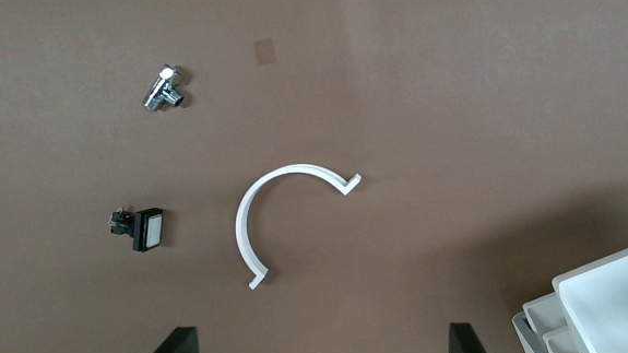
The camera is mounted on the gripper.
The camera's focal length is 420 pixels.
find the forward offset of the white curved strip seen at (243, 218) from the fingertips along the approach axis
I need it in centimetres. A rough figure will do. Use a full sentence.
The white curved strip seen at (243, 218) lies ahead of the gripper tips, along the gripper axis, by 37 cm.

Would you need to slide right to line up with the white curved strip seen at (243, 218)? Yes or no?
no

